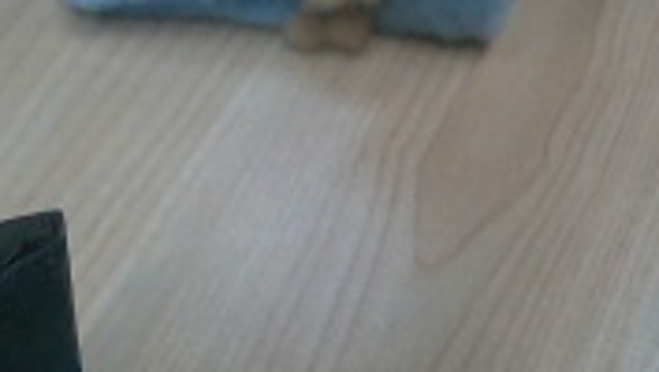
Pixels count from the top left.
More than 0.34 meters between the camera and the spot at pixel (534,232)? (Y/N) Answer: N
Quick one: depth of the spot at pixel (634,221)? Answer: 14.7 centimeters
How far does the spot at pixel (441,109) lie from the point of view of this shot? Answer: 16.8 centimeters
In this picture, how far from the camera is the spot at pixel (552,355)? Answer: 13.3 centimeters
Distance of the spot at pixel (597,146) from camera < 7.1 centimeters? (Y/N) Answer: N
